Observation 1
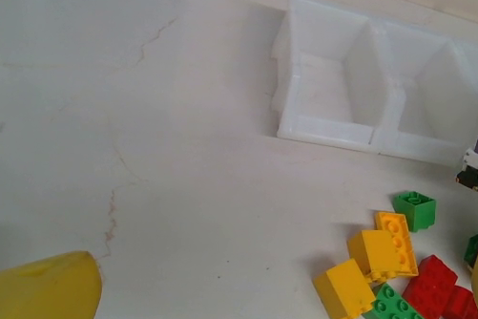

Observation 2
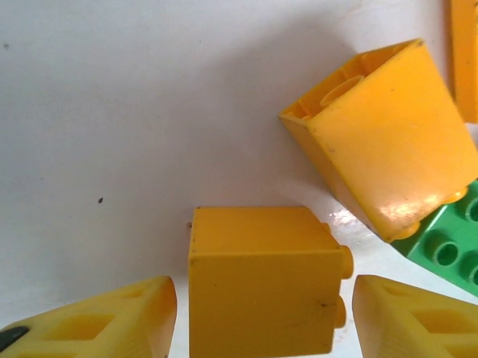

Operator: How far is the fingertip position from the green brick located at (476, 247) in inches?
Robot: About 2.7 inches
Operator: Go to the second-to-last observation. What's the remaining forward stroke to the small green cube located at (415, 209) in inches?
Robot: About 9.6 inches
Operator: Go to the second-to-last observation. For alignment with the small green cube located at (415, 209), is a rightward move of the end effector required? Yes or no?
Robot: Yes
